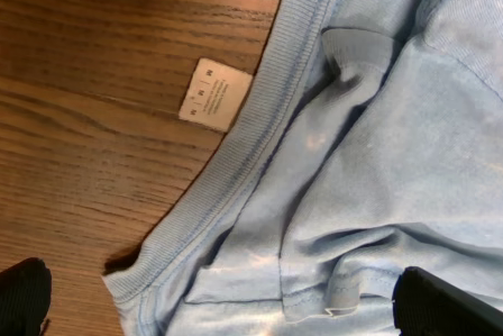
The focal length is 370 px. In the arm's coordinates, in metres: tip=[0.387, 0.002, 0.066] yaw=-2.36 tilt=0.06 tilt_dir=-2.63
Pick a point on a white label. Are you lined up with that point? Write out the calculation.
White label: at (219, 85)
Spot straight below the gripper: (212, 150)
Error right in the picture ≈ 0.003 m
Error up in the picture ≈ 0.030 m
Picture right, in the arm's axes = (cos(yaw), sin(yaw)) = (cos(-2.36), sin(-2.36)) = (-0.710, -0.704)
Picture up, in the arm's axes = (-sin(yaw), cos(yaw)) = (0.704, -0.710)
Move = error right × picture right + error up × picture up = 0.003 × (-0.710, -0.704) + 0.030 × (0.704, -0.710) = (0.019, -0.023) m
Goal = tip + move = (0.387, 0.002) + (0.019, -0.023) = (0.406, -0.021) m
Length of the move = √(0.019² + (-0.023)²) = 0.030 m
Lined up (within 0.02 m)? 0.030 ≥ 0.02, so no
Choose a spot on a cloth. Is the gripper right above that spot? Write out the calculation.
Cloth: at (396, 162)
Spot straight below the gripper: (212, 150)
Error right in the picture ≈ 0.083 m
Error up in the picture ≈ -0.007 m
Picture right, in the arm's axes = (cos(yaw), sin(yaw)) = (cos(-2.36), sin(-2.36)) = (-0.710, -0.704)
Picture up, in the arm's axes = (-sin(yaw), cos(yaw)) = (0.704, -0.710)
Move = error right × picture right + error up × picture up = 0.083 × (-0.710, -0.704) + (-0.007) × (0.704, -0.710) = (-0.064, -0.053) m
Goal = tip + move = (0.387, 0.002) + (-0.064, -0.053) = (0.323, -0.051) m
Length of the move = √((-0.064)² + (-0.053)²) = 0.083 m
Lined up (within 0.02 m)? 0.083 ≥ 0.02, so no
